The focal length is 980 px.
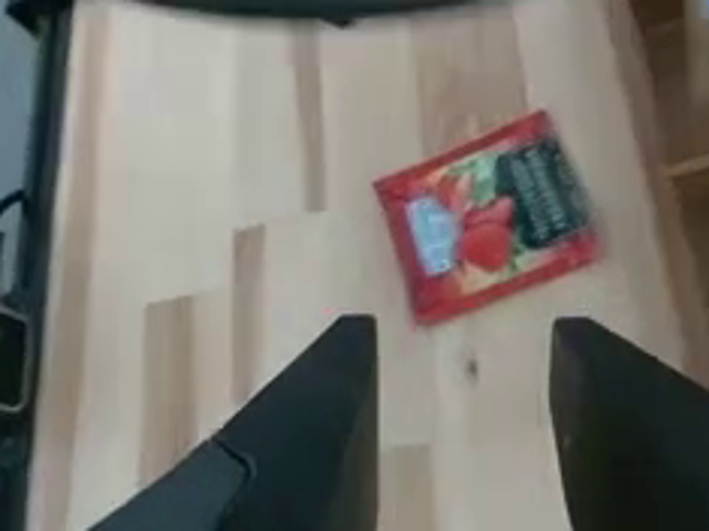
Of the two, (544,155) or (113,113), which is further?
(113,113)

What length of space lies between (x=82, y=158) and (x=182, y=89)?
0.06 m

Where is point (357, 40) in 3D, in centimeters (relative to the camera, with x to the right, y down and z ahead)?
(0.1, -10.1, 43.2)

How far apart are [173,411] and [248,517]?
0.35 metres

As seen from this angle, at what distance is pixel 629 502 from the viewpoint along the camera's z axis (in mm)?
83

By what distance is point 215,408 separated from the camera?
1.315ft

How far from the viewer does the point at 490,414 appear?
0.35 m

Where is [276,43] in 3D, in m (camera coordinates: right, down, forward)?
(-0.036, -0.104, 0.451)

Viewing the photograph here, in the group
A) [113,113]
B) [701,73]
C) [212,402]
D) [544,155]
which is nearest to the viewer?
[701,73]

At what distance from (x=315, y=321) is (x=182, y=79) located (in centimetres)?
14.7

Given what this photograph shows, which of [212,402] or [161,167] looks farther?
[161,167]

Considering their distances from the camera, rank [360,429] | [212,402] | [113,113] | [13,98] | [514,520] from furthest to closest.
[13,98], [113,113], [212,402], [514,520], [360,429]

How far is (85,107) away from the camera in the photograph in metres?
0.48

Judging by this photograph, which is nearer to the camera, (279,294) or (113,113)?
(279,294)

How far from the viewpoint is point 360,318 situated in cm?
11.0

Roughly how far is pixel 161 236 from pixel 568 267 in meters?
0.18

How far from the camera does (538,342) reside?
356 millimetres

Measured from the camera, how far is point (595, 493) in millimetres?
91

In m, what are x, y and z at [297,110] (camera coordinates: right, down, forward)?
(-0.025, -0.069, 0.433)

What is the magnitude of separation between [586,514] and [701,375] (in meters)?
0.20

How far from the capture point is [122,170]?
46.3 cm

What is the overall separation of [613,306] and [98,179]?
9.85 inches

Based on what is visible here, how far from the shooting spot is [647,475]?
0.08 m
